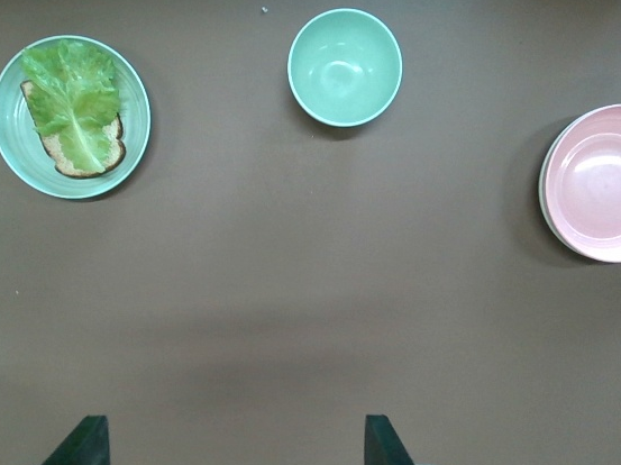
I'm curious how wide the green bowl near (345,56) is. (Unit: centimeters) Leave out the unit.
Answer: 14.0
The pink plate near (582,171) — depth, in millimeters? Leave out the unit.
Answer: 556
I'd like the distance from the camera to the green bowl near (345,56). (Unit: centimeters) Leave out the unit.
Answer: 54.6
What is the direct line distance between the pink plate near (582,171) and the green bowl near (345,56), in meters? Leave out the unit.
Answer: 0.339
